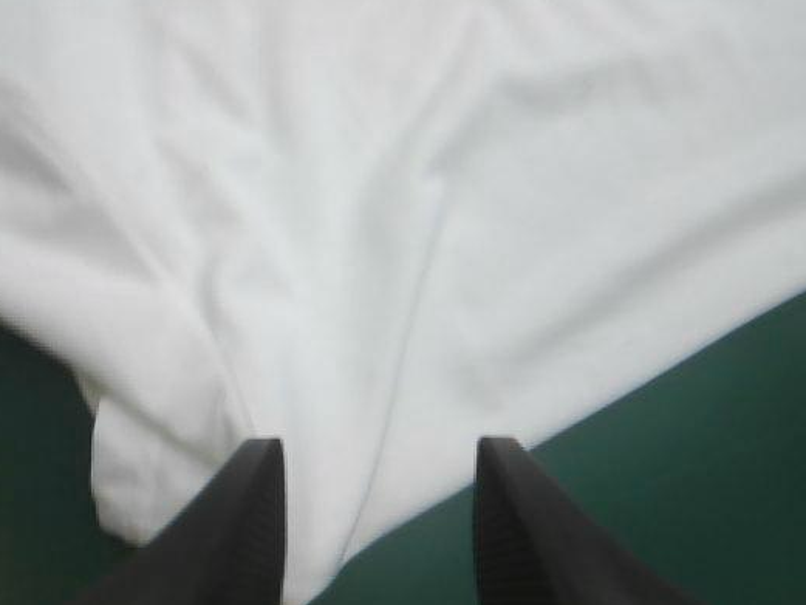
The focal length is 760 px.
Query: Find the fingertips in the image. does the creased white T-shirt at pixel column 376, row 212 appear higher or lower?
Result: higher
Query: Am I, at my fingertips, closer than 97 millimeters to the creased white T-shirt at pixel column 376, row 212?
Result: nope
